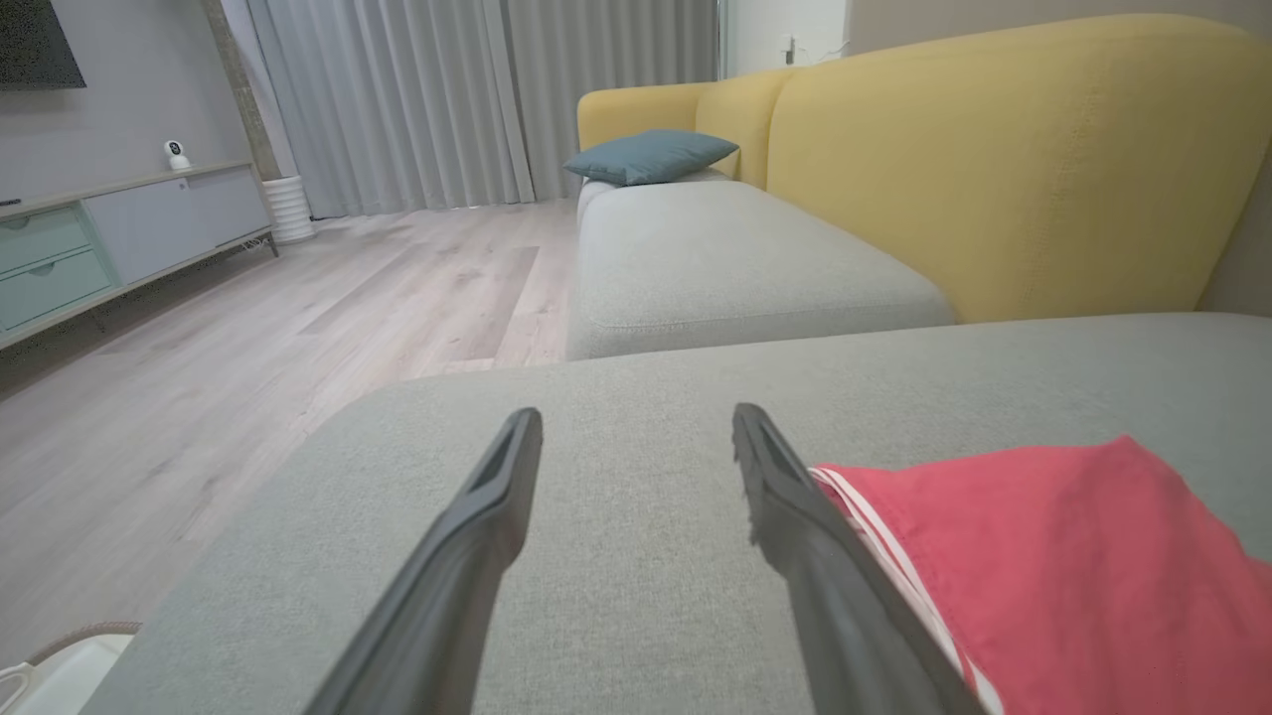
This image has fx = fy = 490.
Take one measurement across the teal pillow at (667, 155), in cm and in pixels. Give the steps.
Physical span ≈ 63.7 cm
Edges: (565, 164), (736, 150)
Span in pixels = √((736 - 565)² + (164 - 150)²) = 172 px
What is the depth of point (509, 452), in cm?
8.9
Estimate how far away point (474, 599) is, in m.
0.07
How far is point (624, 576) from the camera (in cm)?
25.8
